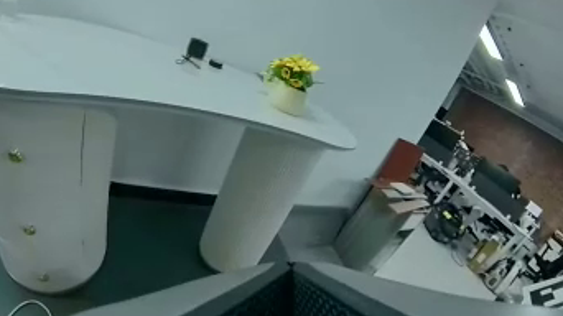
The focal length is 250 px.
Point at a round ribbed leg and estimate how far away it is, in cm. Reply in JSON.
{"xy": [269, 170], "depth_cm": 76.5}
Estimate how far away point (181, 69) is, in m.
0.64
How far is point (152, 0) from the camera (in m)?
0.72
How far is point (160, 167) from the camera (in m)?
1.05
